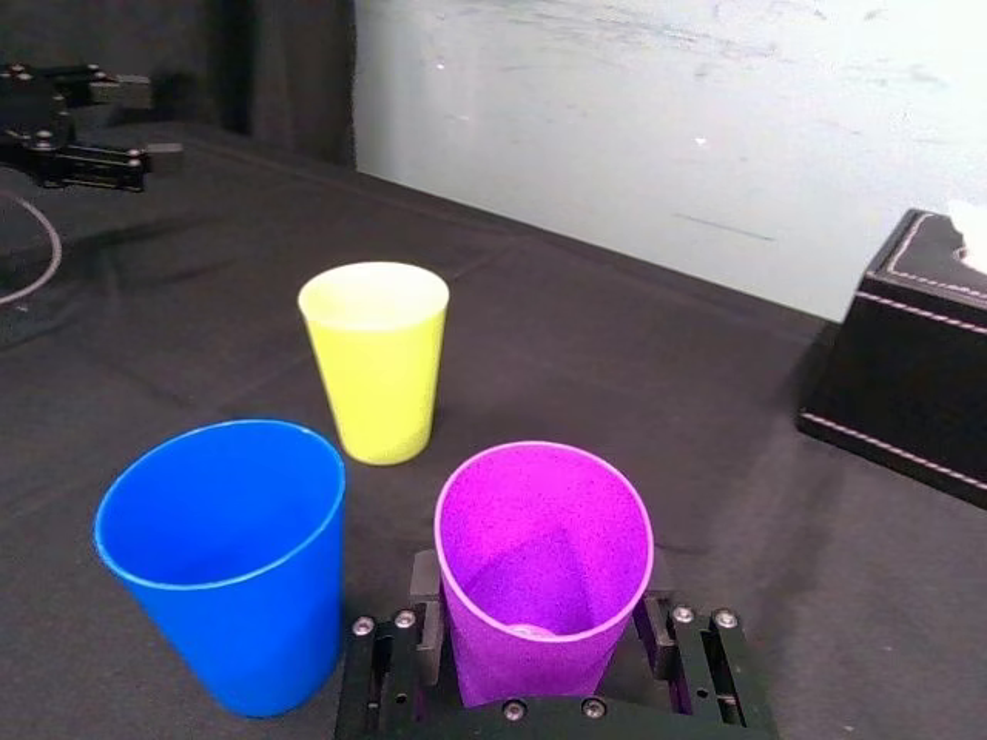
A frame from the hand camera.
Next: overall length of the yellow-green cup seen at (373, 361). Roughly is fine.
96 mm.

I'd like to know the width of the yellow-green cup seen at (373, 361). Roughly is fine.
54 mm.

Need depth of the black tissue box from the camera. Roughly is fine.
276 mm.

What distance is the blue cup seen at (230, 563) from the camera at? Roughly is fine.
212 mm.

